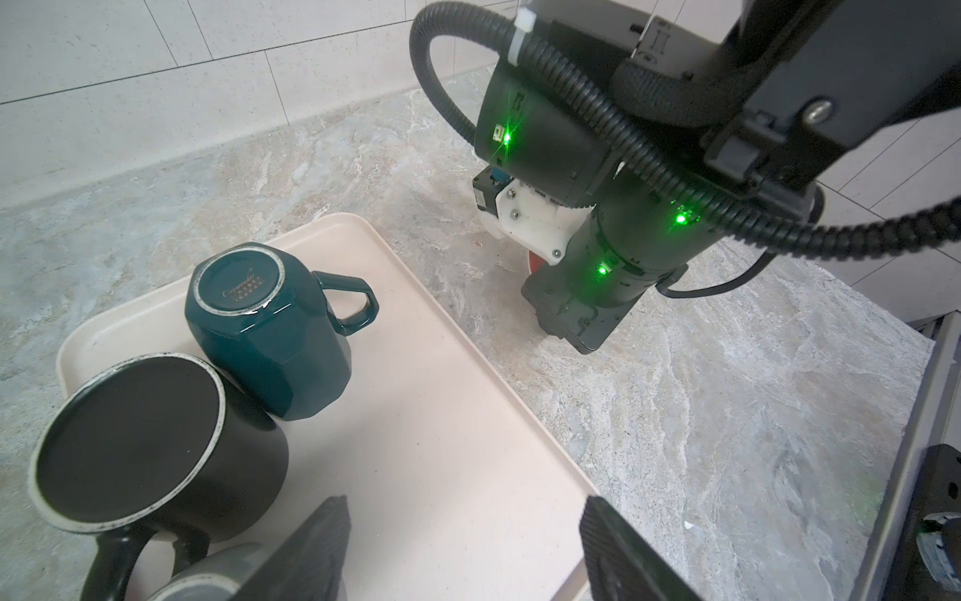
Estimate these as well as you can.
> If the camera pans left, will the black mug at [161, 452] drift toward the middle of the frame?
yes
> Pushed sideways the long way to the frame's border, which border does the dark green mug at [268, 330] hit, left or right?
right
